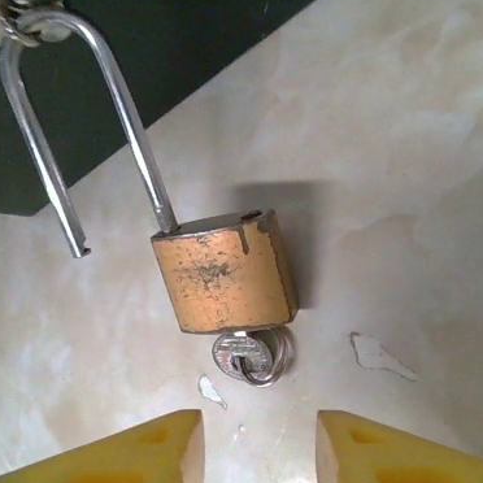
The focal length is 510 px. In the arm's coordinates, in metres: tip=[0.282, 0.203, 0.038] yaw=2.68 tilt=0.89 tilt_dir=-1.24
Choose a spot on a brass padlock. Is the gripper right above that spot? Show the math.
Brass padlock: at (223, 281)
Where the gripper would land: (343, 412)
Gap right in the picture ≈ -0.018 m
Gap up in the picture ≈ 0.030 m
Picture right, in the arm's axes = (cos(yaw), sin(yaw)) = (cos(2.68), sin(2.68)) = (-0.895, 0.445)
Picture up, in the arm's axes = (-sin(yaw), cos(yaw)) = (-0.445, -0.895)
Move = gap right × picture right + gap up × picture up = -0.018 × (-0.895, 0.445) + 0.030 × (-0.445, -0.895) = (0.003, -0.035) m
New position = tip + move = (0.282, 0.203) + (0.003, -0.035) = (0.285, 0.168) m
Length of the move = √(0.003² + (-0.035)²) = 0.035 m
Lined up (within 0.02 m)? 0.035 ≥ 0.02, so no
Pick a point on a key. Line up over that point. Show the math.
Key: at (251, 355)
Where the gripper would land: (343, 412)
Gap right in the picture ≈ -0.023 m
Gap up in the picture ≈ 0.012 m
Picture right, in the arm's axes = (cos(yaw), sin(yaw)) = (cos(2.68), sin(2.68)) = (-0.895, 0.445)
Picture up, in the arm's axes = (-sin(yaw), cos(yaw)) = (-0.445, -0.895)
Move = gap right × picture right + gap up × picture up = -0.023 × (-0.895, 0.445) + 0.012 × (-0.445, -0.895) = (0.015, -0.021) m
New position = tip + move = (0.282, 0.203) + (0.015, -0.021) = (0.297, 0.182) m
Length of the move = √(0.015² + (-0.021)²) = 0.026 m
Already lined up (within 0.02 m)? 0.026 ≥ 0.02, so no
